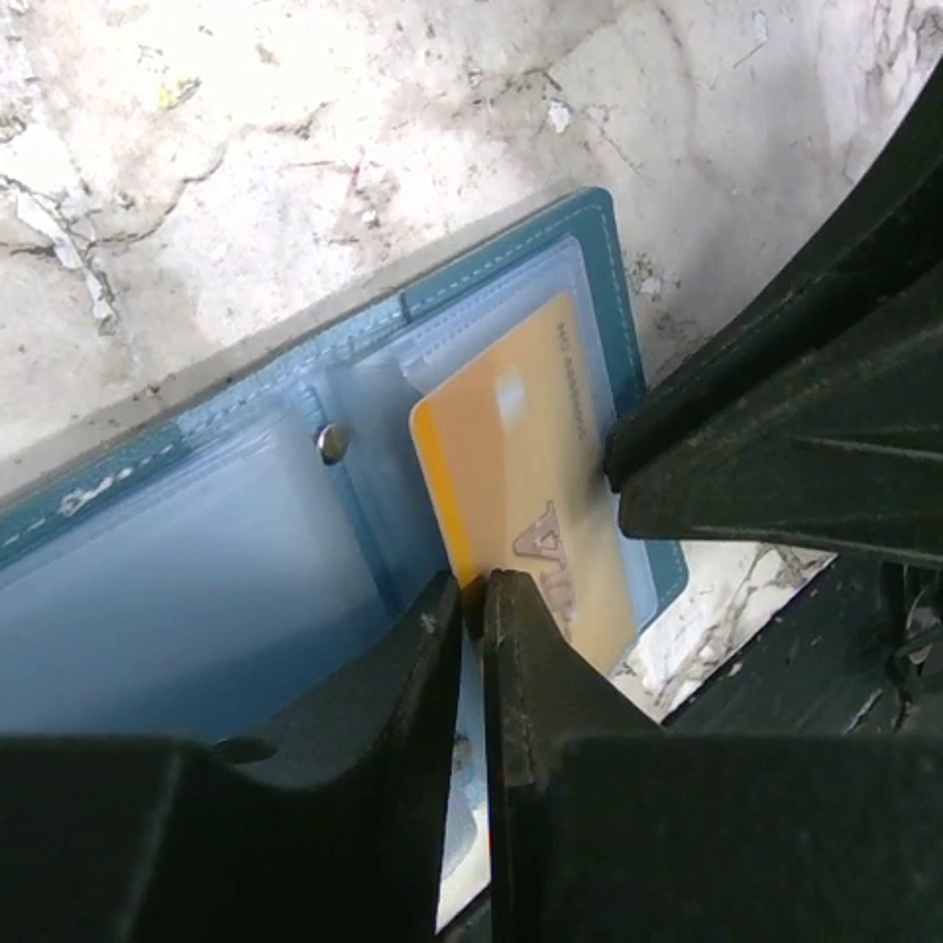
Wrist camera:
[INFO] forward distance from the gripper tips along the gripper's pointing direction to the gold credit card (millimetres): 25
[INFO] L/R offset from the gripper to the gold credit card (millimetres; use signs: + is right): 5
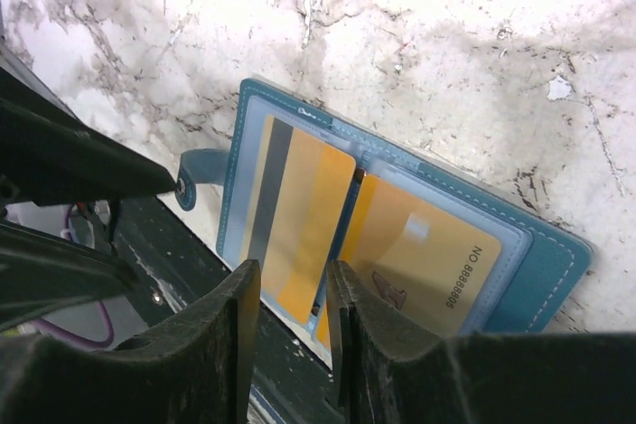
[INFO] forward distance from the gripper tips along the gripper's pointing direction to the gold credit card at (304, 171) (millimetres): 41
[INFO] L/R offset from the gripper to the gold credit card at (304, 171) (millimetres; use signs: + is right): 4
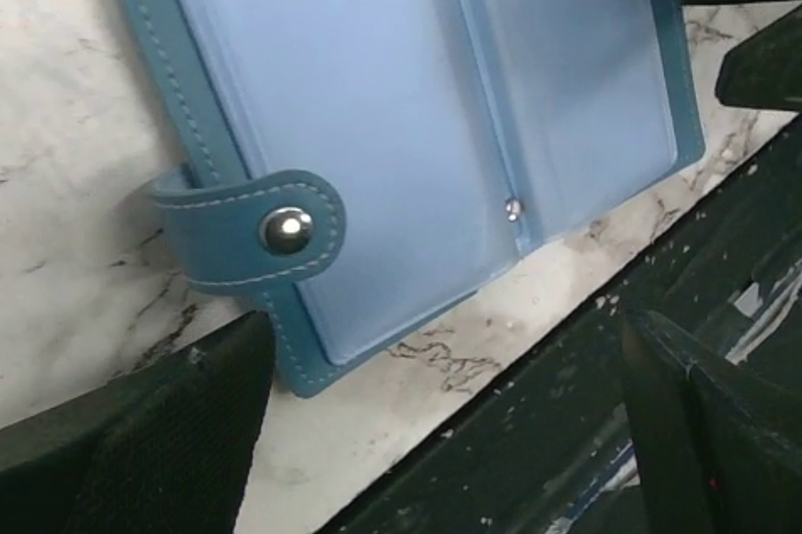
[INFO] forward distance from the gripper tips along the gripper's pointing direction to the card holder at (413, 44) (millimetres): 67
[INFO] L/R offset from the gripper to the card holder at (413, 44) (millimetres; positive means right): -9
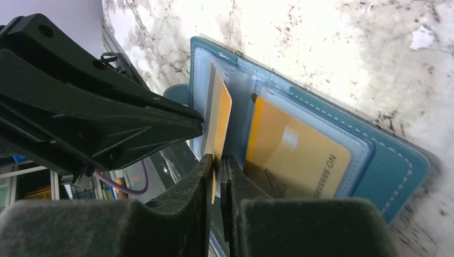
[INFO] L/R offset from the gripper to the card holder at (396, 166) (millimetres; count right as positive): 60
